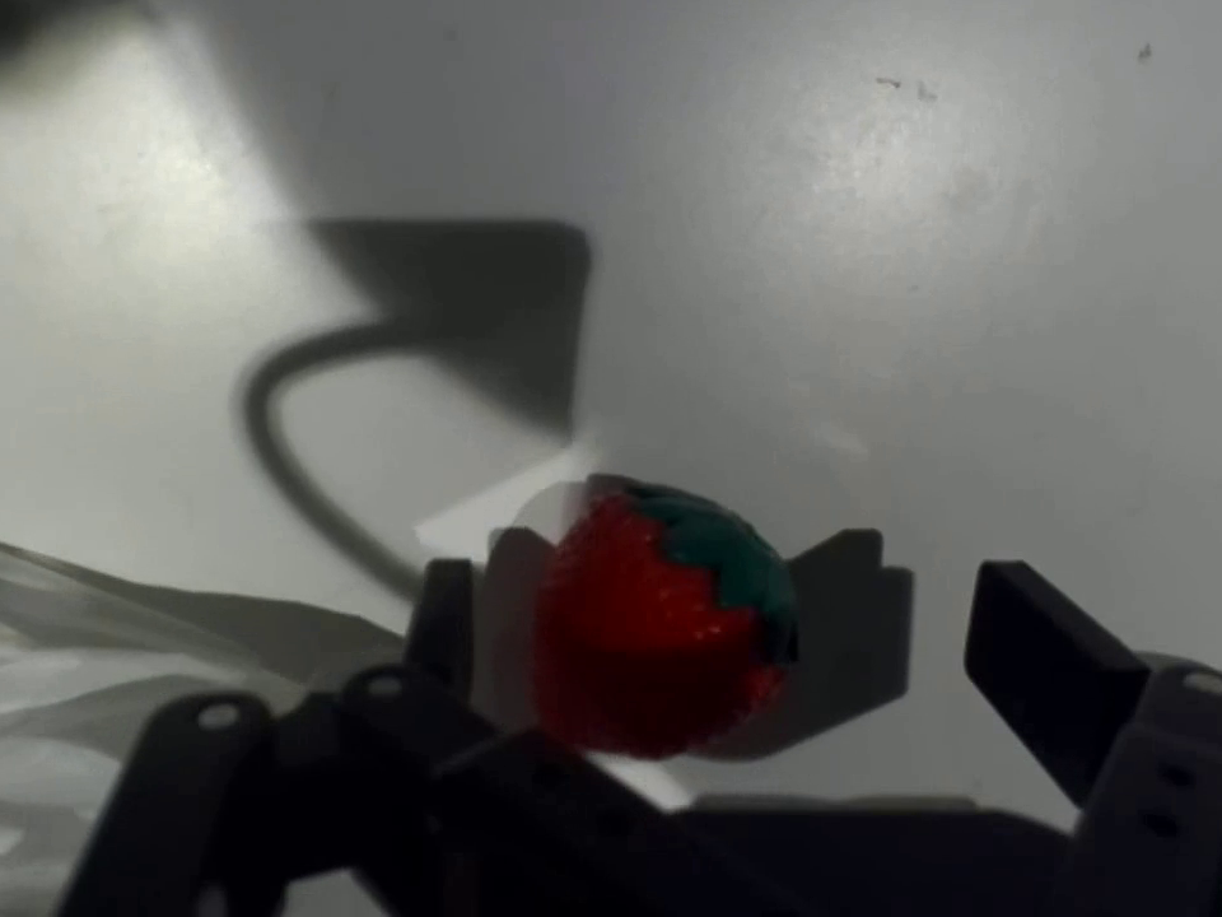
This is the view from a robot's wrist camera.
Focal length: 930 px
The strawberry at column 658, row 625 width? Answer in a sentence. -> The strawberry at column 658, row 625 has a width of 4.4 centimetres.
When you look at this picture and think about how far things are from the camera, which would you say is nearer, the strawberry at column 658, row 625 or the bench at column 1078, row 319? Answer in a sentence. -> Of the strawberry at column 658, row 625 and the bench at column 1078, row 319, the camera is closer to the strawberry.
